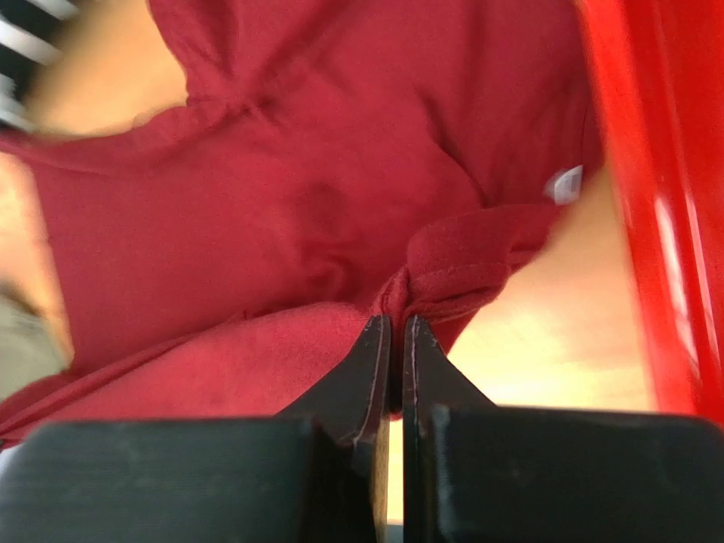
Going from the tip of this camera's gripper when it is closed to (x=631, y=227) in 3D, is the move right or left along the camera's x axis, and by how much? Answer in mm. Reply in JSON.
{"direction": "right", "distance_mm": 87}

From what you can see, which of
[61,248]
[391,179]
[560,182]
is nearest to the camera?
[560,182]

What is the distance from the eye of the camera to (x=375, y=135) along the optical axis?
0.993 ft

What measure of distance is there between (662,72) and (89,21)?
469 mm

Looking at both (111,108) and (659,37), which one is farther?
(111,108)

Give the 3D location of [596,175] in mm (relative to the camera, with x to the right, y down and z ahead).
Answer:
(119, -49, 237)

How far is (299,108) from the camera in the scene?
0.332 meters

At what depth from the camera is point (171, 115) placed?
0.401 m

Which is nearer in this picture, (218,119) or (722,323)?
(722,323)

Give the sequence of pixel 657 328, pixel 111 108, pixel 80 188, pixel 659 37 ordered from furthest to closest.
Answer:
pixel 80 188 → pixel 111 108 → pixel 659 37 → pixel 657 328

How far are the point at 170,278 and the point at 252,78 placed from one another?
0.672 feet

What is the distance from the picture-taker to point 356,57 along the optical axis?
11.76 inches

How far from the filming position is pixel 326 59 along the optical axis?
31.1cm

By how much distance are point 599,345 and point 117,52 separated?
17.67 inches

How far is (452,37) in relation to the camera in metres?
0.260

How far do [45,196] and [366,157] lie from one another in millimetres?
424

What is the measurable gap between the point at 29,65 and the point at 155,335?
0.952 ft

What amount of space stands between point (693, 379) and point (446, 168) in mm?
168

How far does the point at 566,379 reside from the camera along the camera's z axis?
0.872ft

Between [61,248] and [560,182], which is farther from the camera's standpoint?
[61,248]

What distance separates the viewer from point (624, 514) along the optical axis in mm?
29

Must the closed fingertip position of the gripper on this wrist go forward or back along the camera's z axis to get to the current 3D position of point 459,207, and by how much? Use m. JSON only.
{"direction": "forward", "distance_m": 0.129}

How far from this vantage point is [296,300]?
368 millimetres

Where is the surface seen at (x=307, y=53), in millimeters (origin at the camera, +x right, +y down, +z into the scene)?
(-35, -142, 318)

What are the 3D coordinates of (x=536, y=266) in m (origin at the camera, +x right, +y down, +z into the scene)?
(0.097, -0.003, 0.263)

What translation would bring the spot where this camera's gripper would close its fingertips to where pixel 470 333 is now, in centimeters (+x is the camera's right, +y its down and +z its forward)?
(5.7, 2.1, 14.5)

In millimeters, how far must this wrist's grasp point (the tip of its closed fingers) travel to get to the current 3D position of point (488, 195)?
147
